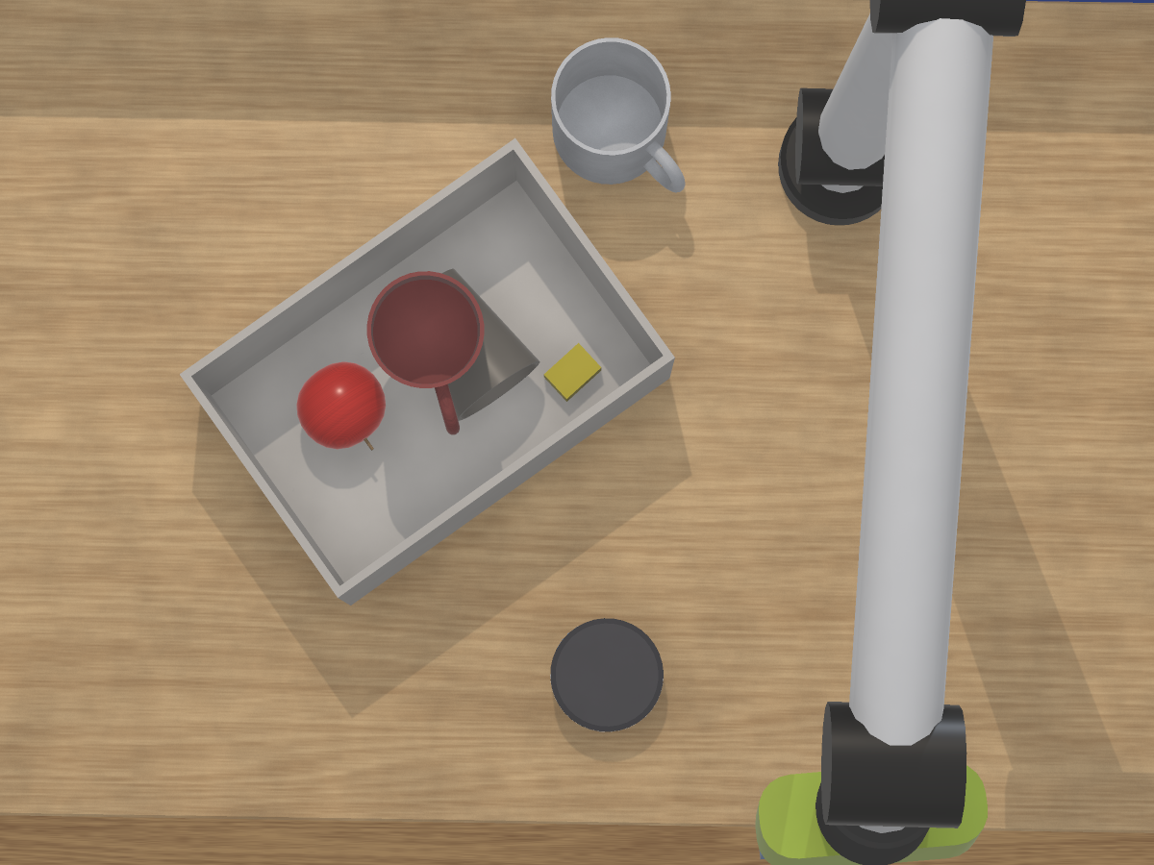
The distance between the camera and the block located at (572, 372) comes out to 2.19 m.
The scene depth at the mug located at (614, 113) is 2.23 m.
The camera is separated from the surface at (374, 501) by 2.20 m.
The scene depth at the can located at (607, 675) is 2.16 m.
